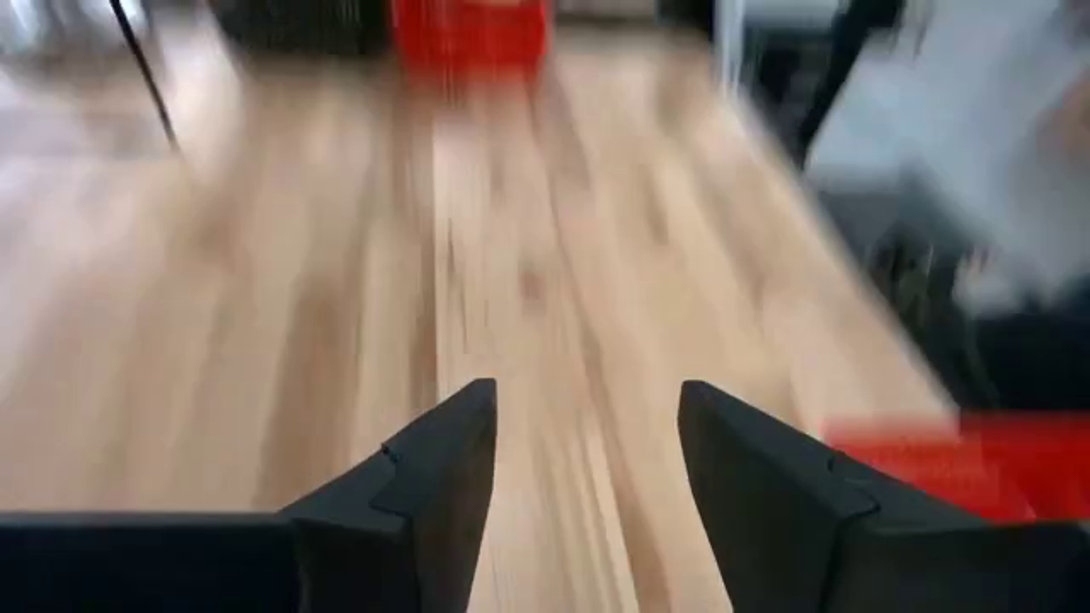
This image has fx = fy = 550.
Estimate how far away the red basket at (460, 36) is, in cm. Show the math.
True size ≈ 15.0 cm
Opposite edges: (395, 37), (545, 37)
Apparent size = 545 − 395 = 150 px
Distance = focal length × true size ÷ apparent size = 550 × 15.0 ÷ 150 = 55.0 cm
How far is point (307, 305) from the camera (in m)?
0.346
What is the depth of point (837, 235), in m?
0.455
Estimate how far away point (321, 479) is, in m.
0.275
